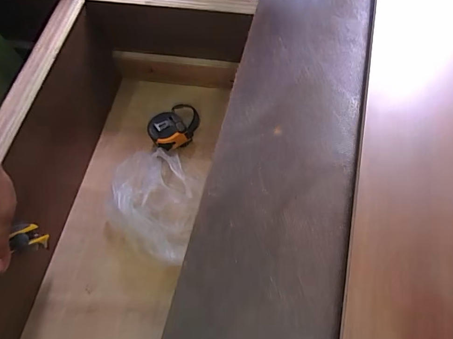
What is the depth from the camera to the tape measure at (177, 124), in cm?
57.5
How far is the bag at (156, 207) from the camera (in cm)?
50.9
